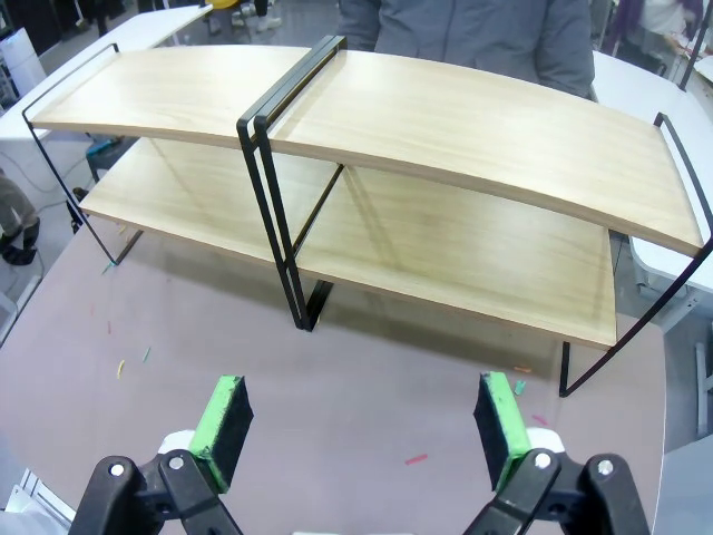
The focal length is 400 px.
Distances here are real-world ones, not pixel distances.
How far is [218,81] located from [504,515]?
46.3 centimetres

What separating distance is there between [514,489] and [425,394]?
1.593ft

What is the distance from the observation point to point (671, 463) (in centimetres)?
103.6

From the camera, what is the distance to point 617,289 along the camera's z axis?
70.83 inches

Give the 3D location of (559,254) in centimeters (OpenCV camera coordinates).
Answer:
(26.0, -2.8, 47.1)

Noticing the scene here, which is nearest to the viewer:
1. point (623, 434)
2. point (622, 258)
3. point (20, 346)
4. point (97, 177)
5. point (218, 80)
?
point (218, 80)

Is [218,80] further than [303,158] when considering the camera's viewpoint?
No

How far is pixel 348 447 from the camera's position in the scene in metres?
0.501

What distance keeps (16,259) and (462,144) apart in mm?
2358

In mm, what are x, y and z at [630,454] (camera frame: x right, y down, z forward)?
(406, 264, 460)

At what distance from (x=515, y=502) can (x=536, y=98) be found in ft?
1.327

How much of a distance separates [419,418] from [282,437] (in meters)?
0.188

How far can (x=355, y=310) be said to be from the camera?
0.621m

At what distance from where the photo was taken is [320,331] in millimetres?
601

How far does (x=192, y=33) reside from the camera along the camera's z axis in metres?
2.844

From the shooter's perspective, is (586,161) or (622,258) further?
(622,258)

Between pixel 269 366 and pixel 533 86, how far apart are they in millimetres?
504

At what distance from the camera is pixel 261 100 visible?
336 mm

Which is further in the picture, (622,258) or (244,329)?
(622,258)

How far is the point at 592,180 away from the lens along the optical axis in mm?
291

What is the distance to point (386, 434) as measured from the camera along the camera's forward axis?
511mm

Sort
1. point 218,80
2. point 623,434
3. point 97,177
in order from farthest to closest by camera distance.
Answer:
1. point 97,177
2. point 623,434
3. point 218,80

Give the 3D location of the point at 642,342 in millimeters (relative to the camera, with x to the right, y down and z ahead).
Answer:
(490, 114, 565)
